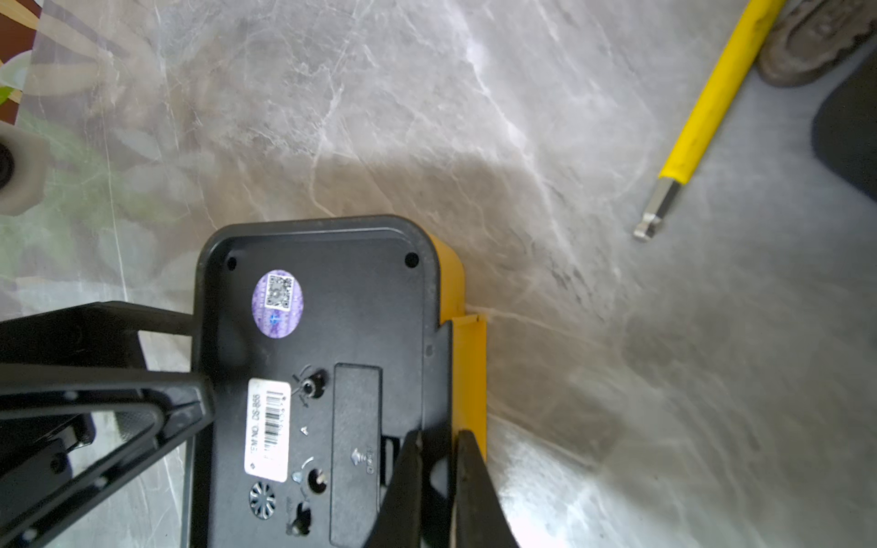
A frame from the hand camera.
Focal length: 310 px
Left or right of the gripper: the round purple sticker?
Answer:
left
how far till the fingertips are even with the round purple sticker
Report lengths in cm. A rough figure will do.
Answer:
about 3cm
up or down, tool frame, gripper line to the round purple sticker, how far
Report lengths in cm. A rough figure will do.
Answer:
up by 3cm
